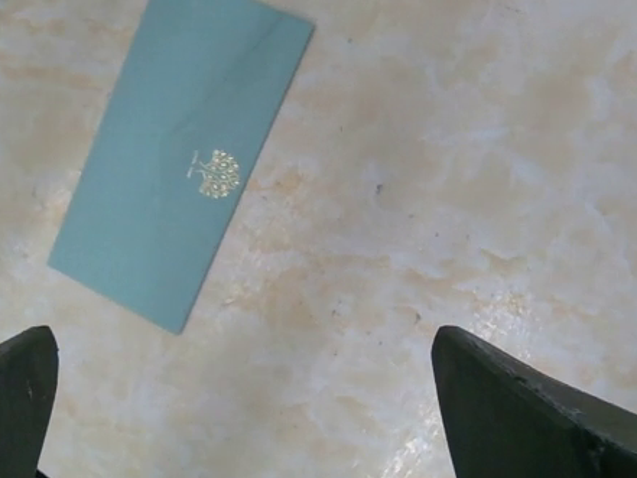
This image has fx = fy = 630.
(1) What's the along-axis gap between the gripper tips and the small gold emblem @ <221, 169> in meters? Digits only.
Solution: 0.226
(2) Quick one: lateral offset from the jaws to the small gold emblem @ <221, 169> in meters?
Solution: left: 0.022
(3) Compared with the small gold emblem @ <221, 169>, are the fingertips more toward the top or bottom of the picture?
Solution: bottom
